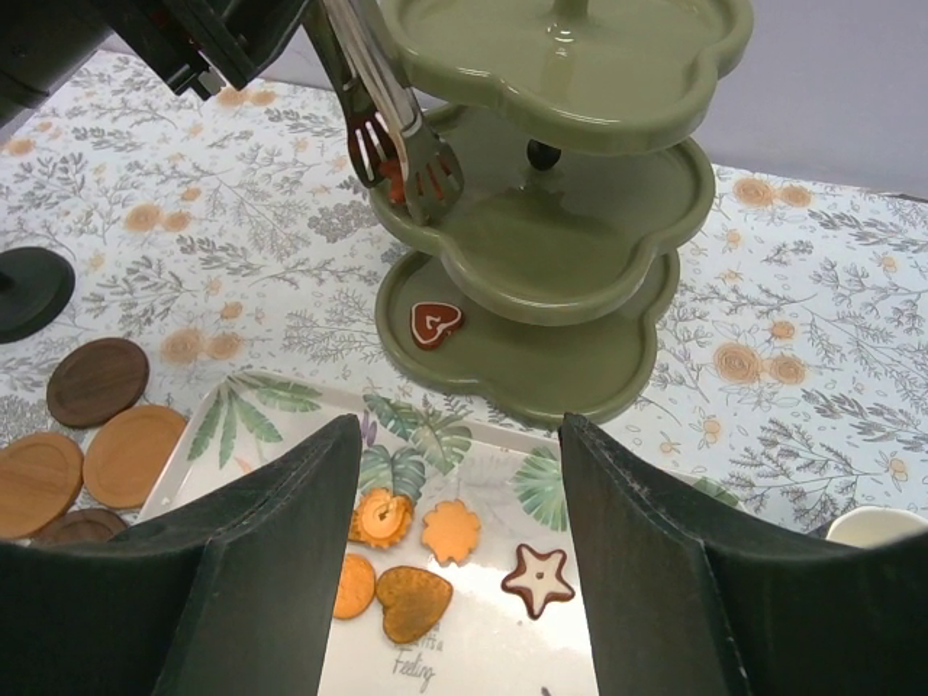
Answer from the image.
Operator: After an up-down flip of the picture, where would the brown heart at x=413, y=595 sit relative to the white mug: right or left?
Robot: left
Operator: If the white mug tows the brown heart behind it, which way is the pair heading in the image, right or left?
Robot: right
